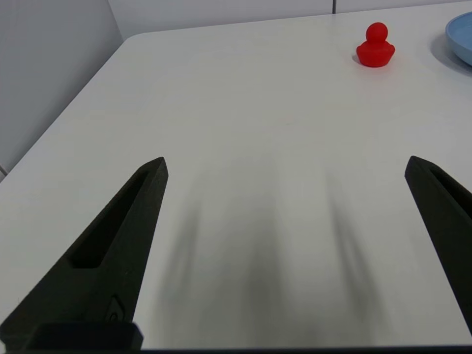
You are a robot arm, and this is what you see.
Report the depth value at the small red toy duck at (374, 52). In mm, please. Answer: 378 mm
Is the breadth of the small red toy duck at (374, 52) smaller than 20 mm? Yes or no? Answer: no
